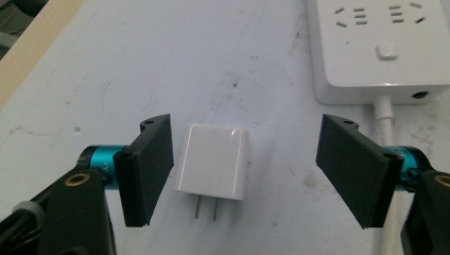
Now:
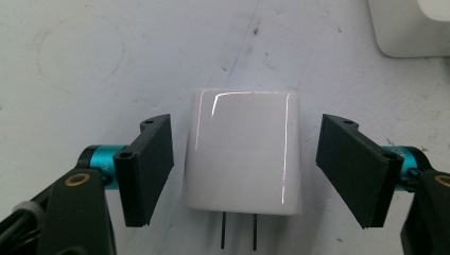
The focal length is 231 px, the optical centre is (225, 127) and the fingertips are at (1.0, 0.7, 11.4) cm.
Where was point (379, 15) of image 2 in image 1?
[315, 76]
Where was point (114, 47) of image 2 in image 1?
[146, 93]
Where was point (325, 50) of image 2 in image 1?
[280, 98]
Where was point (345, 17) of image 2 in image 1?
[296, 75]
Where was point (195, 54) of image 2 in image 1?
[195, 99]
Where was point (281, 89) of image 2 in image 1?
[247, 124]
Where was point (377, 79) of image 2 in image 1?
[314, 118]
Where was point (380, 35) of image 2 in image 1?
[317, 88]
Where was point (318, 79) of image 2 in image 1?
[273, 117]
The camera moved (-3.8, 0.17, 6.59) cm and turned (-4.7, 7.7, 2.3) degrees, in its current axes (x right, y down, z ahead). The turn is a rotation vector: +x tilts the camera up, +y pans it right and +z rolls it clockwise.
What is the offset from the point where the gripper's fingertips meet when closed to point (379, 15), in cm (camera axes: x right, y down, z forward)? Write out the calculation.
Match in image 1: (315, 76)
Lens distortion: small
With the camera's turn undone = (315, 76) rotated by (4.7, -7.7, -2.3) degrees = (280, 55)
Disparity in x = 280 - 379 = -99 px
Pixels from centre = 280 - 225 = 55 px
Depth = (focal length * move right - pixels from centre * move ahead) / disparity = (231 * (-3.8) - 55 * 6.59) / (-99) = (-877.8 - 362.45) / (-99) = -1240.25 / (-99) = 12.5 cm
Right of the camera = (x - centre x) * depth / focal length = (379 - 225) * 12.5 / 231 = 8.3 cm
Down from the camera = (y - centre y) * depth / focal length = (15 - 127) * 12.5 / 231 = -6.1 cm
From the fingertips = (right, down, depth) - fingertips = (8.3, -6.1, 12.5) - (1.0, 0.7, 11.4) = (7.3, -6.8, 1.1) cm
Would closing now pinch that exact spot? no
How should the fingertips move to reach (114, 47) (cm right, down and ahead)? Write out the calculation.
Match in image 1: (146, 93)
Lens distortion: small
With the camera's turn undone = (146, 93) rotated by (4.7, -7.7, -2.3) degrees = (106, 75)
Disparity in y = 75 - 47 = 28 px
Pixels from centre = 75 - 127 = -52 px
Depth = (focal length * move down - pixels from centre * move ahead) / disparity = (231 * 0.17 - (-52) * 6.59) / 28 = (39.27 - (-342.68)) / 28 = 381.95 / 28 = 13.6 cm
Right of the camera = (x - centre x) * depth / focal length = (114 - 225) * 13.6 / 231 = -6.5 cm
Down from the camera = (y - centre y) * depth / focal length = (47 - 127) * 13.6 / 231 = -4.7 cm
From the fingertips = (right, down, depth) - fingertips = (-6.5, -4.7, 13.6) - (1.0, 0.7, 11.4) = (-7.5, -5.4, 2.2) cm
Would closing now pinch that exact spot? no
